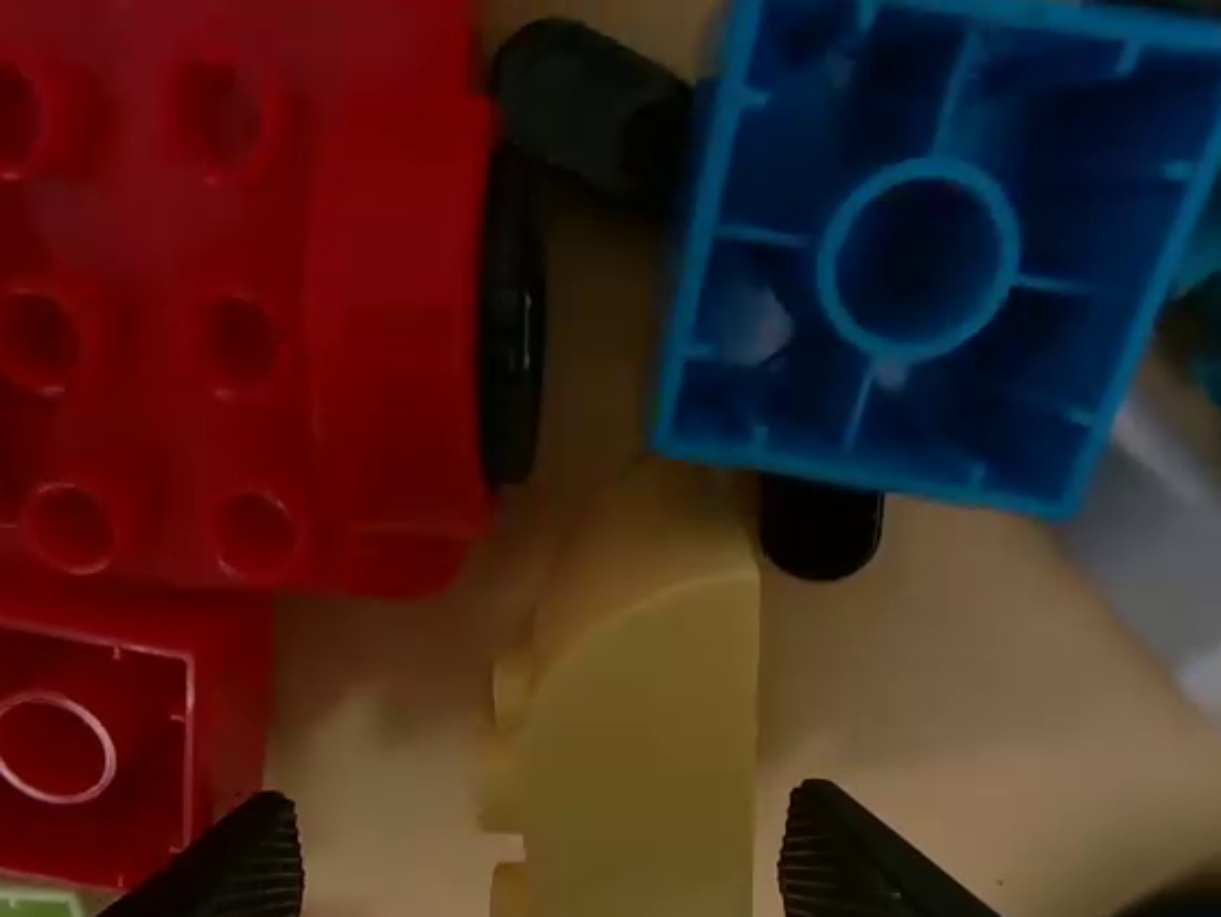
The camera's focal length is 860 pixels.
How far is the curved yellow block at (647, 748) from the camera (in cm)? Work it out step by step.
Actual span ≈ 2.1 cm
Opposite edges: (512, 745), (752, 751)
Span in pixels = sqrt((752 - 512)^2 + (751 - 745)^2) = 240 px
Depth = focal length * actual span / span in pixels = 860 * 2.1 / 240 = 7.5 cm
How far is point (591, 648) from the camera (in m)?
0.071
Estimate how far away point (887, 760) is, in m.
0.106
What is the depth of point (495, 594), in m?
0.101
